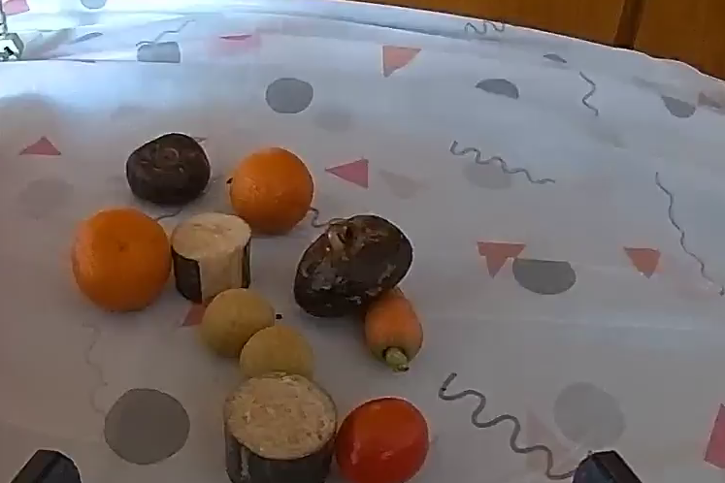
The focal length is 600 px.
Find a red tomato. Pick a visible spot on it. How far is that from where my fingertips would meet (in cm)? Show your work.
Where the fingertips would meet: pixel (330, 442), depth ≈ 12.9 cm
Red tomato: pixel (383, 438), depth ≈ 17.4 cm
Forward = object depth − fingertip depth = 17.4 − 12.9 = 4.5 cm
Right of the fingertips ≈ 1.6 cm
Down from the fingertips ≈ 1.2 cm
Straight-line distance = √(forward² + right² + down²) = √(4.5² + 1.6² + 1.2²) = 4.9 cm
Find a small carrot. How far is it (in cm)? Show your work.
Pixel: (394, 334)
Edge pixels: (371, 305), (414, 356)
Apparent size = √((414 − 371)² + (356 − 305)²) = 67 px
True size ≈ 2.5 cm
Depth = focal length × true size ÷ apparent size = 600 × 2.5 ÷ 67 = 22.4 cm
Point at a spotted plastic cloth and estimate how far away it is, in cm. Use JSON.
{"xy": [675, 268], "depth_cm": 27.8}
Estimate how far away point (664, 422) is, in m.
0.206
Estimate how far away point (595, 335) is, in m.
0.240
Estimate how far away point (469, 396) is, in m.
0.215
